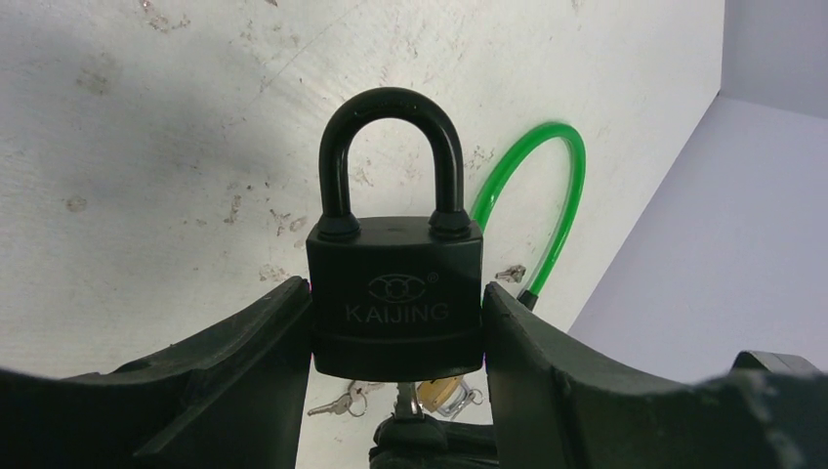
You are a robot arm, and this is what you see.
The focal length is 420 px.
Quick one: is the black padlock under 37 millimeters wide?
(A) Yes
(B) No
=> B
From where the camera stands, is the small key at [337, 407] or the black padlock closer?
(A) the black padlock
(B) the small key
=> A
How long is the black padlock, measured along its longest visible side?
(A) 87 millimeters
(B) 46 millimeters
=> A
